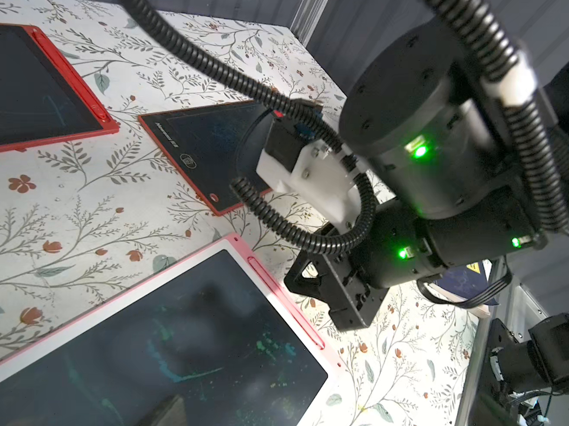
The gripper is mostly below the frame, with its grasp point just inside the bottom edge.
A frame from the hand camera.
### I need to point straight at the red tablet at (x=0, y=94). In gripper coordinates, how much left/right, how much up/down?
Left by 11.5 inches, up by 3.2 inches.

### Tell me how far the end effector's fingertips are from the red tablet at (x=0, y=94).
Roughly 15.0 inches.

